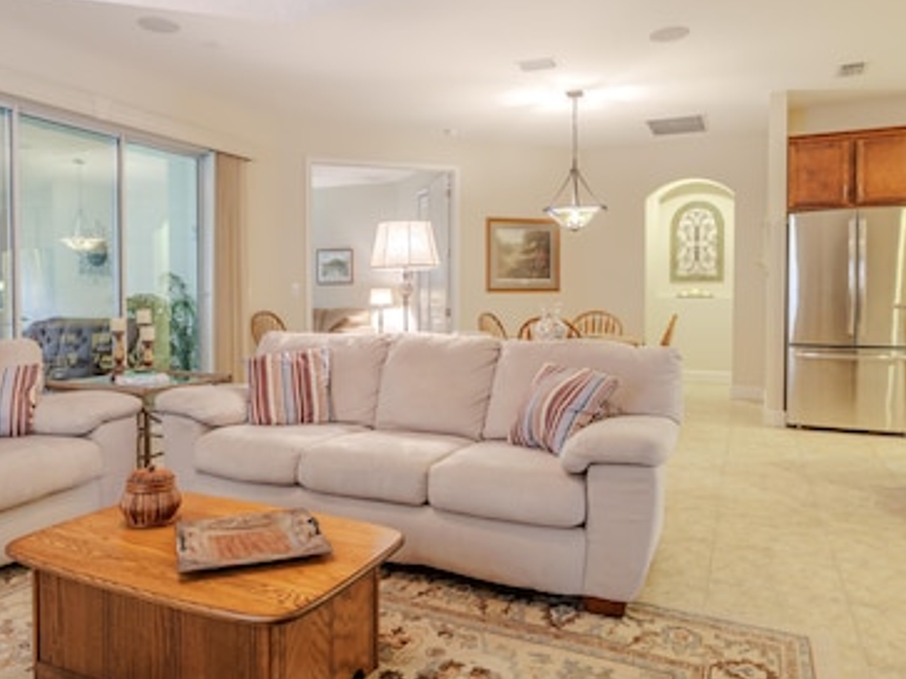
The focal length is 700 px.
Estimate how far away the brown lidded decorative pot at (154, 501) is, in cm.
206.6
